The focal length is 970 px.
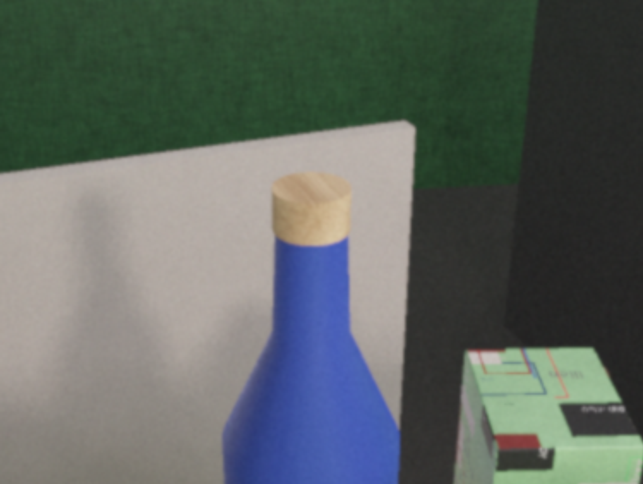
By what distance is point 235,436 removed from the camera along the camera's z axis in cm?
39.9

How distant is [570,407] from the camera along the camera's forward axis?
42.9 cm

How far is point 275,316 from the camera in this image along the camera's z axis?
382 mm

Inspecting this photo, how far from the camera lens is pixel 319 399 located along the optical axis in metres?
0.380

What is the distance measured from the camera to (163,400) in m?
0.912

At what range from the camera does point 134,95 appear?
2705 mm
